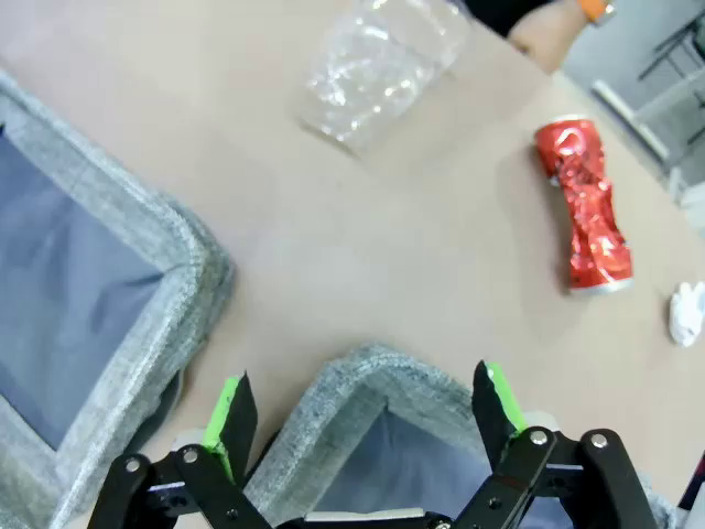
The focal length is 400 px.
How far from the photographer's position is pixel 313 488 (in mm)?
223

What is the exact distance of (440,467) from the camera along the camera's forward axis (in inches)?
9.28

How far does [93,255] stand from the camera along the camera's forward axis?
22.7 cm

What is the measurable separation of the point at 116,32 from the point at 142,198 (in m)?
0.212

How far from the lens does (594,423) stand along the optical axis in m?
0.264

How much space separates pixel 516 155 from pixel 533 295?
0.107 meters

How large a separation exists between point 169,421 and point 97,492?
0.073 metres

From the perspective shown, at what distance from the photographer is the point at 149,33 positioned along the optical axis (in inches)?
10.10

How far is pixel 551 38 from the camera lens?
1.118 feet

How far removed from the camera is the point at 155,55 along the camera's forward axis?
255 mm

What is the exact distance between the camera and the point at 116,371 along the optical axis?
218mm

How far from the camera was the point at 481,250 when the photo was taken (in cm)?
26.8

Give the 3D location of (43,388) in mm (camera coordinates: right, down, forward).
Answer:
(-210, 78, 210)

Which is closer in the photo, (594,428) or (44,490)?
(44,490)

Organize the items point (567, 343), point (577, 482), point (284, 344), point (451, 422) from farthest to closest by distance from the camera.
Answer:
1. point (567, 343)
2. point (284, 344)
3. point (451, 422)
4. point (577, 482)

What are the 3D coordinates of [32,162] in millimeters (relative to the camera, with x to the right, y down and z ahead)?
(-238, -83, 226)

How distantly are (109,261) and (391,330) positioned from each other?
7.42 inches

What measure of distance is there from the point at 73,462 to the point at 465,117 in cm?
37.1

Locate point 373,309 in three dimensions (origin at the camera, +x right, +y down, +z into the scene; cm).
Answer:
(1.5, 2.2, 25.3)

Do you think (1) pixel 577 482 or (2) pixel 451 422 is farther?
(2) pixel 451 422

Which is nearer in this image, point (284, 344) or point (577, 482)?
point (577, 482)

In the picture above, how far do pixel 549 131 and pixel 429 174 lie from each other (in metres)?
0.094

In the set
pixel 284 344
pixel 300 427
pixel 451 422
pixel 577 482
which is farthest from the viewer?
pixel 284 344
